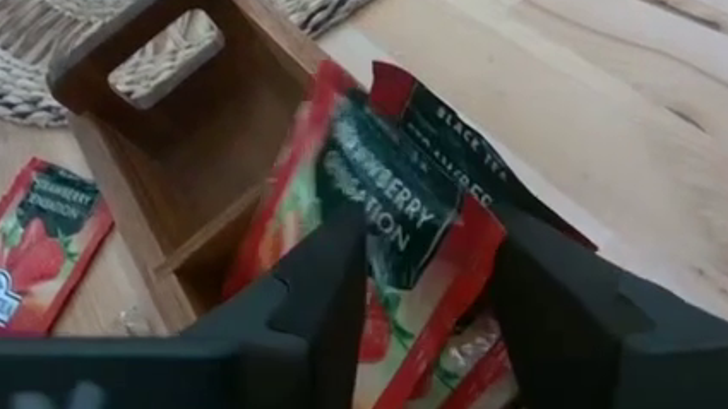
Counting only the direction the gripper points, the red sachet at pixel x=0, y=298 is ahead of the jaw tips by 82 mm.
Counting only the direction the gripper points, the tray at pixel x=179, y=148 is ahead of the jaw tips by 102 mm.
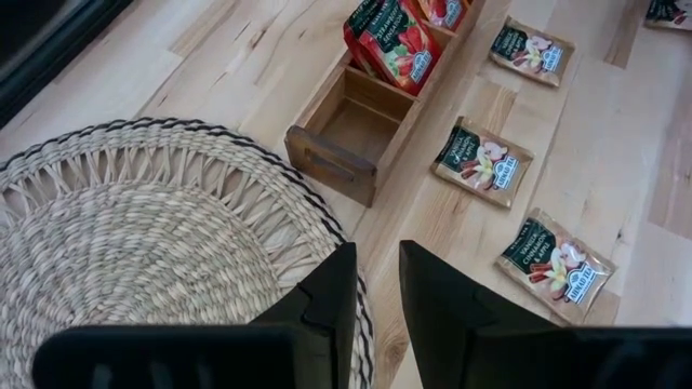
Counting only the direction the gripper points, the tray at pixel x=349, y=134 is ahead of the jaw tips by 213 mm.
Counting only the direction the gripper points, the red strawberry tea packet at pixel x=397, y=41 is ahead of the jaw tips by 210 mm.
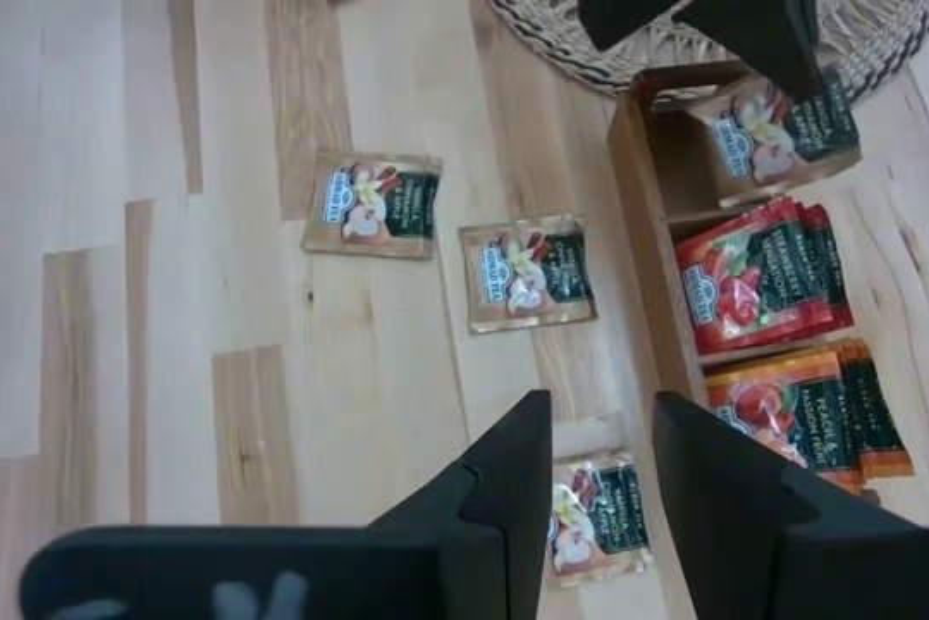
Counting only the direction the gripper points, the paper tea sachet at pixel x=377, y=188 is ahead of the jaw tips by 243 mm.
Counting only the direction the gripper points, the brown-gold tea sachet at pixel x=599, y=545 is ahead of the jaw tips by 139 mm.
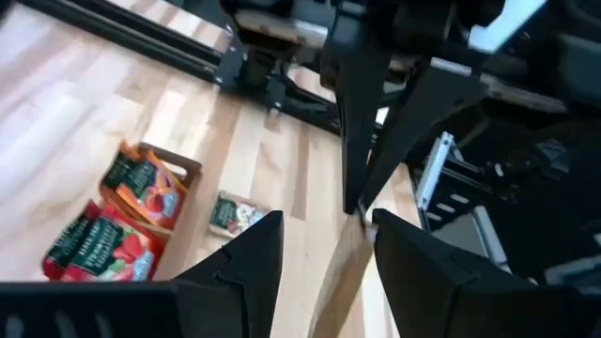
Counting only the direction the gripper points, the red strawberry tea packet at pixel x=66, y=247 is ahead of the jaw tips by 102 mm.
